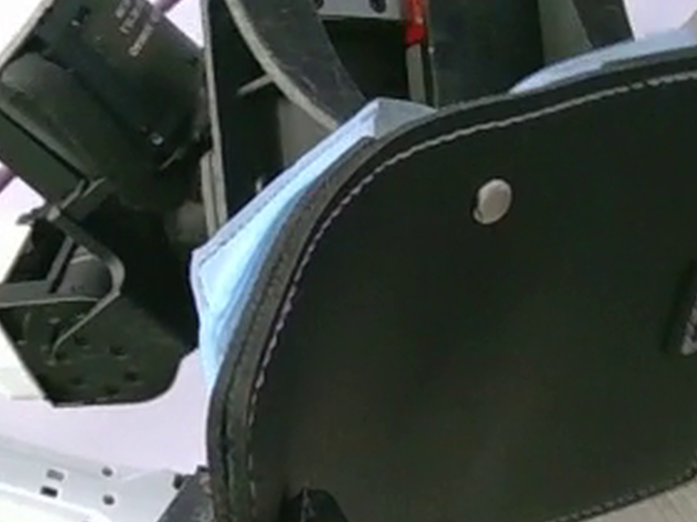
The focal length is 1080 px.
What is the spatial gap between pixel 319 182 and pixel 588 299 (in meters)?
0.06

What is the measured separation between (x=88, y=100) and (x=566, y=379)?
0.21 metres

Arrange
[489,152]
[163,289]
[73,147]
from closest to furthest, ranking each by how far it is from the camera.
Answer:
[489,152] < [73,147] < [163,289]

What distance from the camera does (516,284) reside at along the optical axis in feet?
0.51

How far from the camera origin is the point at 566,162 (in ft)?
0.50

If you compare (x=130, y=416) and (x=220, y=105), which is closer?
(x=220, y=105)

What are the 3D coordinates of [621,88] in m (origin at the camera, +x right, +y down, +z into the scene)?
(0.037, -0.023, 0.154)

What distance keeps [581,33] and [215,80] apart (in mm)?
107

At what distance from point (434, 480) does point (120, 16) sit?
221 millimetres

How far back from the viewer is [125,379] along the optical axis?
401mm

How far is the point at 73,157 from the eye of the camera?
0.35 metres

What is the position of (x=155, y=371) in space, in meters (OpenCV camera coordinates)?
(-0.072, 0.041, 0.395)

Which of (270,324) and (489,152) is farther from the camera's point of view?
(489,152)

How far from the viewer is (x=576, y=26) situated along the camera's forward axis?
11.93 inches

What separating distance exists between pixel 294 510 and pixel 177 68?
245 mm

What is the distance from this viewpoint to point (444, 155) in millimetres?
136

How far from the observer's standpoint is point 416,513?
166 mm

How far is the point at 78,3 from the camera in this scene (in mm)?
332

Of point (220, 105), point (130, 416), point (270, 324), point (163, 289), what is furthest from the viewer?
point (130, 416)

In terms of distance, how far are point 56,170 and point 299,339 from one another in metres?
0.25

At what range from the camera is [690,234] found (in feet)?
0.57

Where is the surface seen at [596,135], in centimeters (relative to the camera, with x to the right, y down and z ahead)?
(3.4, -1.7, 15.3)
